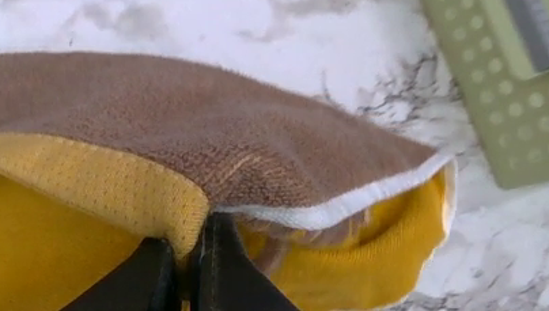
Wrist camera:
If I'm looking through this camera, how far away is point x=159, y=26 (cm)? The depth is 32.1 cm.
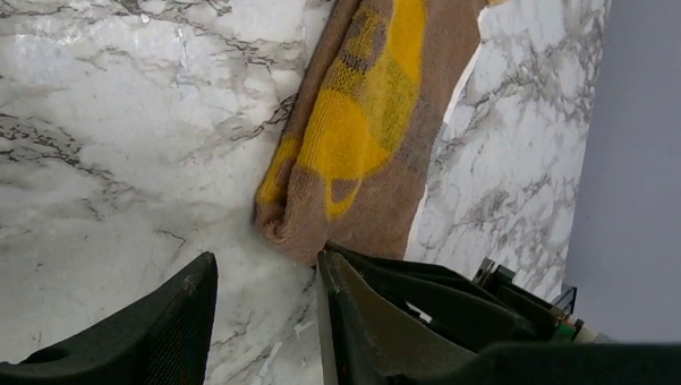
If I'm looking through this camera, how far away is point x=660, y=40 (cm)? The depth is 72.0 cm.
